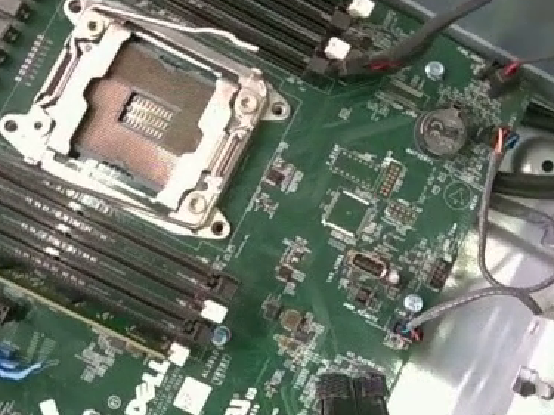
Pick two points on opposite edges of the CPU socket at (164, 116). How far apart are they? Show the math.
Real size: about 8.3 cm
Edges: (56, 62), (241, 154)
Size in pixels = sqrt((241 - 56)^2 + (154 - 62)^2) = 207 px
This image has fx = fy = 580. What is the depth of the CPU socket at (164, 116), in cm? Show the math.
Depth = focal length * real size / size in pixels = 580 * 8.3 / 207 = 23.3 cm
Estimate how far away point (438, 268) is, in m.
0.247
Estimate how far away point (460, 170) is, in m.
0.253
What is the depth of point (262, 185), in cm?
24.5
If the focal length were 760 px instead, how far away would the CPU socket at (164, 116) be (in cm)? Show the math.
Depth = focal length * real size / size in pixels = 760 * 8.3 / 207 = 30.5 cm
